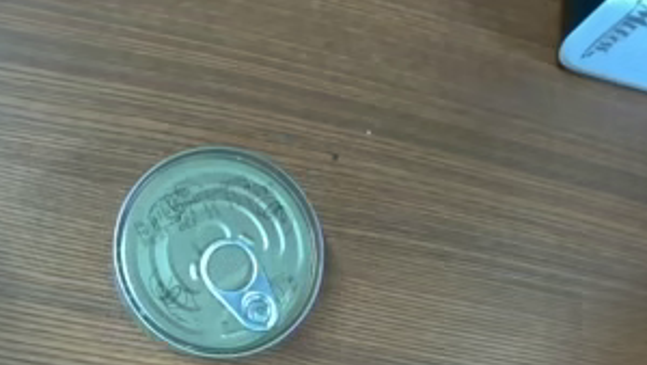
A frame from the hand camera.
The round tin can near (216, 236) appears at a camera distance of 25 cm.
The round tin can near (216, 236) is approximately 7 cm in width.
